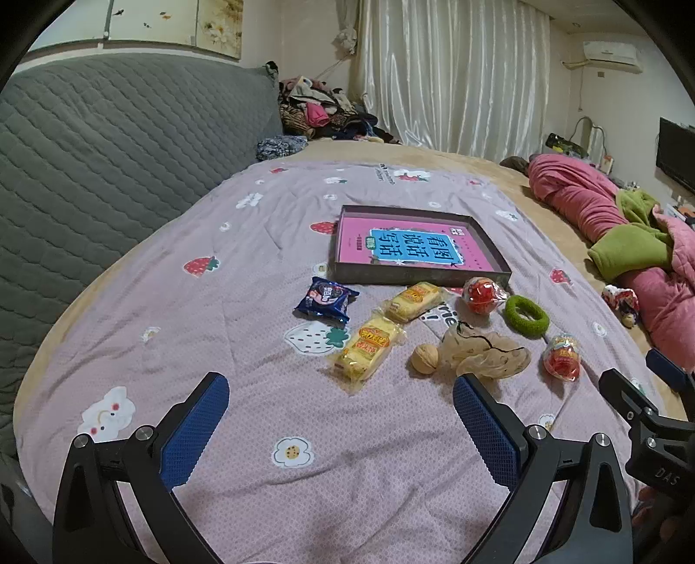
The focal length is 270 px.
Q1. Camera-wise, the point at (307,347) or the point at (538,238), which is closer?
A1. The point at (307,347) is nearer the lens.

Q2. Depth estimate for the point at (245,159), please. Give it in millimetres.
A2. The point at (245,159) sits about 1068 millimeters away.

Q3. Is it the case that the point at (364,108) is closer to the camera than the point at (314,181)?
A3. nope

